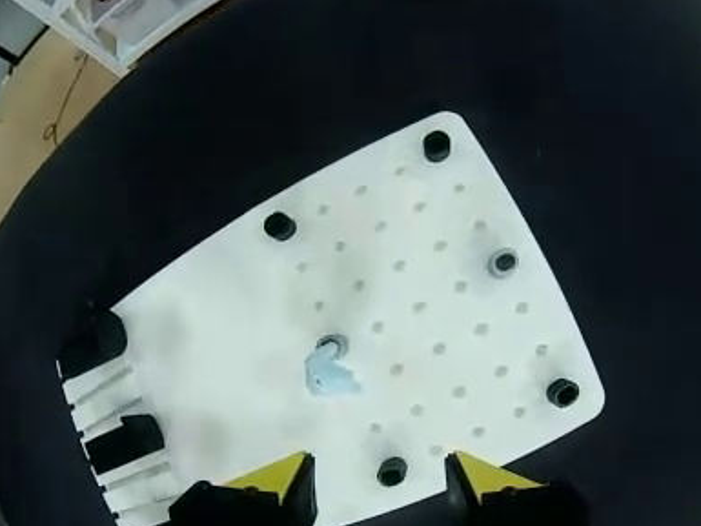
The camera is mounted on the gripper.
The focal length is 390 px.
The straight-line distance between the spot at (332,44) and the small blue earbud at (323,368) is 18cm.
From the look of it, the spot at (332,44) is 21cm from the camera.
The distance from the camera to the small blue earbud at (323,368) comes out to 14cm.
Measured from the camera, the spot at (412,417) is 15cm away.
